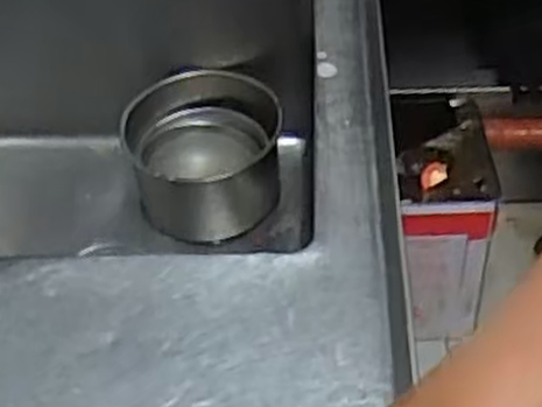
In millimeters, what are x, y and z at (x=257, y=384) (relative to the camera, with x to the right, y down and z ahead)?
(-8, 116, 612)

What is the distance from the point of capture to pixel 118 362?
626 mm

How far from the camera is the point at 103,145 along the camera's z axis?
1.265m

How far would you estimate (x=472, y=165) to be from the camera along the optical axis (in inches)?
55.58

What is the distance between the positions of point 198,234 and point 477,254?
521 mm

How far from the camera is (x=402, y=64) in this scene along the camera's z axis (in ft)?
5.324

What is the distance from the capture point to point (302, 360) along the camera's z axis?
0.620m

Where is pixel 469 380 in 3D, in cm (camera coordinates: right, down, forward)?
(7.3, 6.4, 34.2)

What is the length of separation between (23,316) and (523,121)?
1152mm

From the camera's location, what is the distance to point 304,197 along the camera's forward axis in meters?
1.326

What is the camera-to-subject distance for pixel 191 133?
1220mm

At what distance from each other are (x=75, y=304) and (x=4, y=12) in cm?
60.4

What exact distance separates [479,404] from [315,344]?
29.8 centimetres

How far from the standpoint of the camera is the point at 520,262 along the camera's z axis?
1.772 metres

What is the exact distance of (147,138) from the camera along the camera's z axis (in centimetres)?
120.5

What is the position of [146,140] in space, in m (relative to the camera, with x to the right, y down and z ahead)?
(-0.162, -0.084, 1.205)
